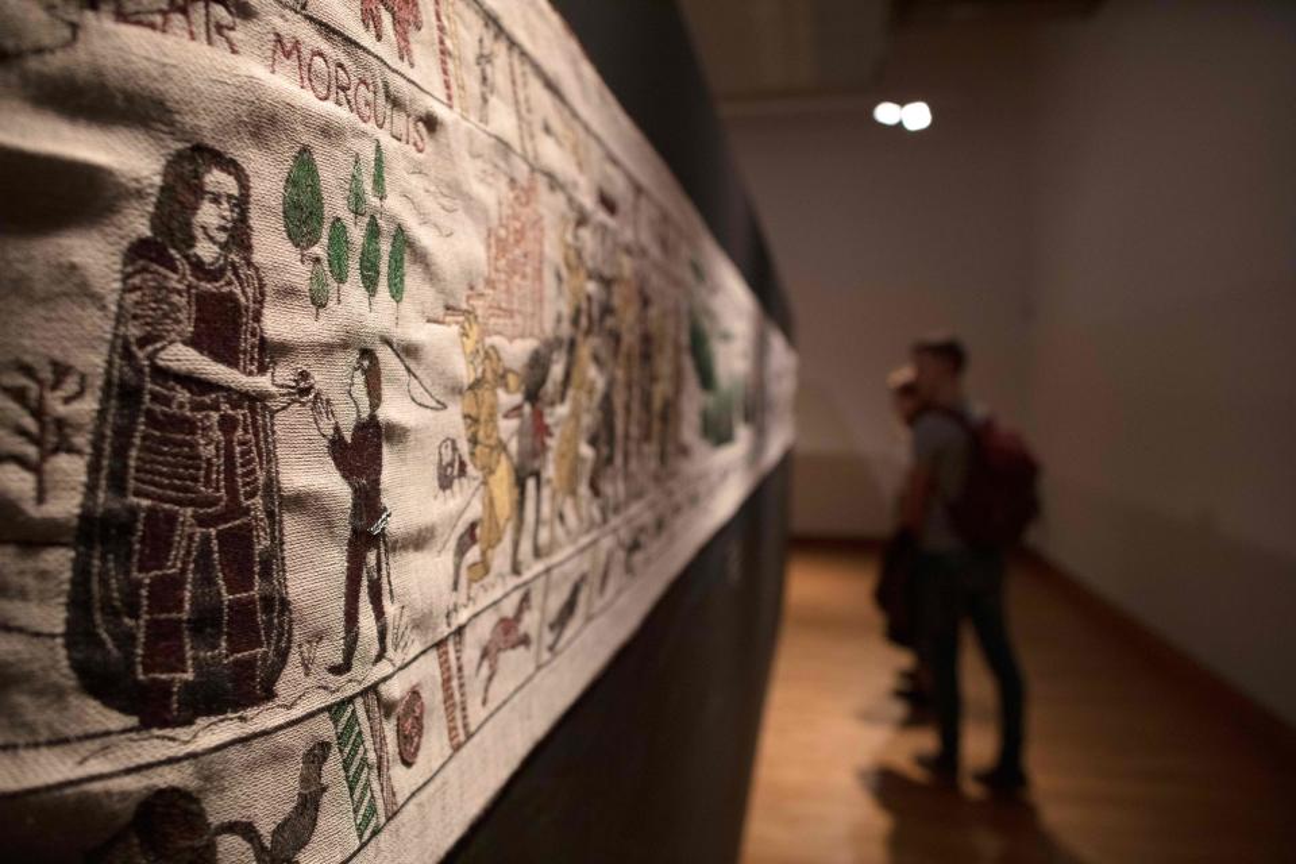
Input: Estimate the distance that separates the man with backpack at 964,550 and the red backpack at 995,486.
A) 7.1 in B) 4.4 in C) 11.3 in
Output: C
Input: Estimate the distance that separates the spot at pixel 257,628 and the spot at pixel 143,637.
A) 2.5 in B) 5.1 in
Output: B
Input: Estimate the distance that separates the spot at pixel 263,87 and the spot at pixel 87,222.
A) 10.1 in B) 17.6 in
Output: A
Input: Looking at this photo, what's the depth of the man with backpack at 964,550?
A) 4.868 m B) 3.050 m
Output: A
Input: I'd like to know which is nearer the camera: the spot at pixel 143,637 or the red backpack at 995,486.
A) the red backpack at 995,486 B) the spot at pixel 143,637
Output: B
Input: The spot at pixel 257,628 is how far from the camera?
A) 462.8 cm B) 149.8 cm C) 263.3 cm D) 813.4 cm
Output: B
